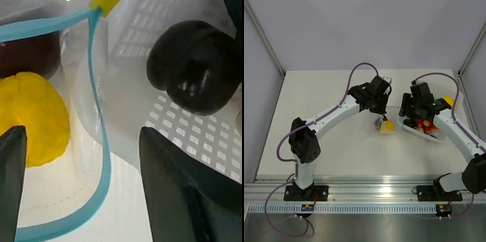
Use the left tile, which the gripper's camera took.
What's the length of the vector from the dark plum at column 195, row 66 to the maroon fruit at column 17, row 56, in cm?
12 centimetres
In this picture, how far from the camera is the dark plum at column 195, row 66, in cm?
24 centimetres
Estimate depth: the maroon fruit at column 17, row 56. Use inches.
10 inches
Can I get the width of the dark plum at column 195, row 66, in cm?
6 centimetres
